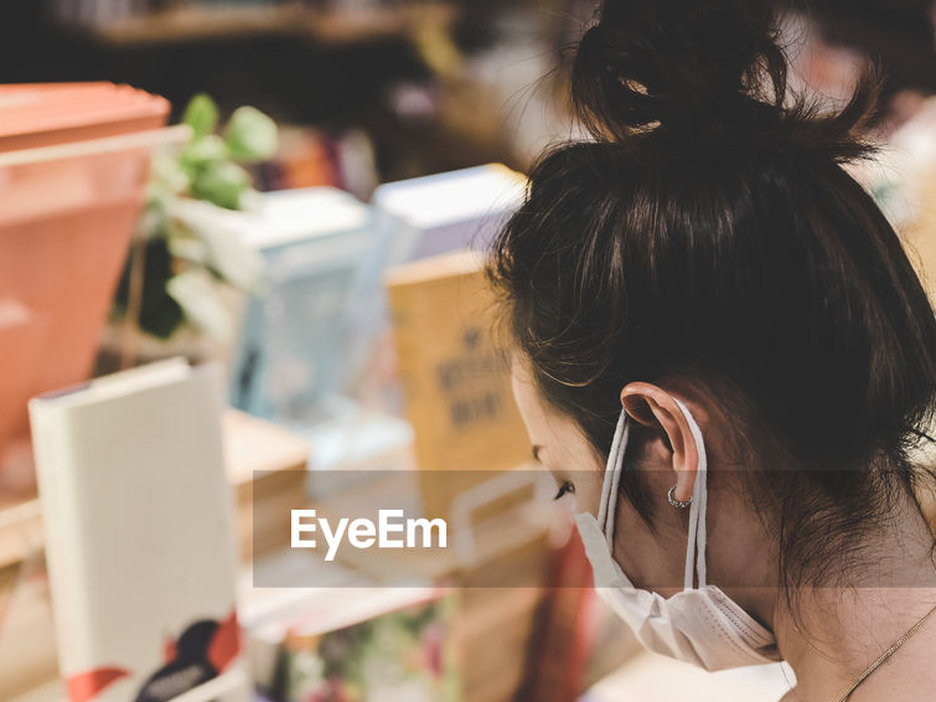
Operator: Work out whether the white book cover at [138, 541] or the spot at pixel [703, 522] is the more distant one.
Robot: It's the white book cover at [138, 541].
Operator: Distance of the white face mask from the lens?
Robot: Somewhere near 95.8 centimeters.
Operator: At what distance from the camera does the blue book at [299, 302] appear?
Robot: About 137.0 centimeters.
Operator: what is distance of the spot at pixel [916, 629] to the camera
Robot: The depth is 93.7 centimeters.
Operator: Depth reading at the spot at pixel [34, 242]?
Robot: About 112.1 centimeters.
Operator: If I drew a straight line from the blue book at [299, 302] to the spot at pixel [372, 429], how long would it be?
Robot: About 11.7 centimeters.
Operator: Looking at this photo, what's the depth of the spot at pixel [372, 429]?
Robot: The depth is 144.0 centimeters.
